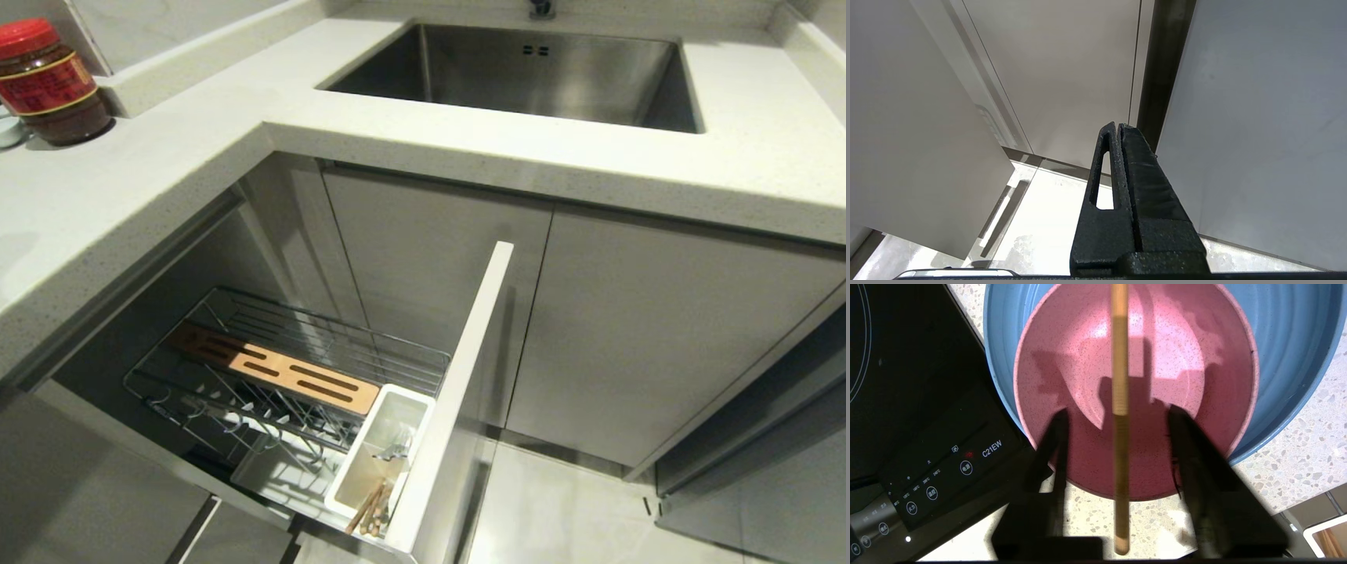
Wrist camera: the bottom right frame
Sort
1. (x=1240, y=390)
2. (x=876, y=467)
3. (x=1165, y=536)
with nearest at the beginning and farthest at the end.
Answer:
1. (x=1240, y=390)
2. (x=1165, y=536)
3. (x=876, y=467)

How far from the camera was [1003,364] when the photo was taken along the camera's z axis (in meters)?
0.174

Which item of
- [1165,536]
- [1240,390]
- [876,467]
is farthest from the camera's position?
[876,467]

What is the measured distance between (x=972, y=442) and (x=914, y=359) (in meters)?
0.091

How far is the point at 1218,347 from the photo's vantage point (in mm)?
128

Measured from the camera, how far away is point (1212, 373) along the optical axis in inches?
5.54

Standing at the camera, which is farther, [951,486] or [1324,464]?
[951,486]

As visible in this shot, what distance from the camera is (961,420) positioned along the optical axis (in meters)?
0.208

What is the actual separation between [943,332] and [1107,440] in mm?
165

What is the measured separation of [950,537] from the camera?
0.735 feet

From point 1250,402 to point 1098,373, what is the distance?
9.3 centimetres

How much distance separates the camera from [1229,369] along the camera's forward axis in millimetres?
122

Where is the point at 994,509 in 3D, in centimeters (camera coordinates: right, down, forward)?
(-8.6, 6.9, 20.8)

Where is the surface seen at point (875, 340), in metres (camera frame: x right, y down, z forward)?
(-0.201, -0.077, 0.228)

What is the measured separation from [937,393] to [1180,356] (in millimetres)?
196

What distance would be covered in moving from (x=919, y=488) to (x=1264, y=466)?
0.276 m

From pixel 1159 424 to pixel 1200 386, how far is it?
33 millimetres

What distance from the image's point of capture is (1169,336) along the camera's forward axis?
0.153 meters

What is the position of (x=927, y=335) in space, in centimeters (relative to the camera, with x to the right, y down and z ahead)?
(-14.4, -7.6, 21.2)

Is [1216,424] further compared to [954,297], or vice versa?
[954,297]

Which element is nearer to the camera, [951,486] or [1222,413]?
[1222,413]

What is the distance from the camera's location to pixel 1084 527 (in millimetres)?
194

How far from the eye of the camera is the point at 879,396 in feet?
0.761
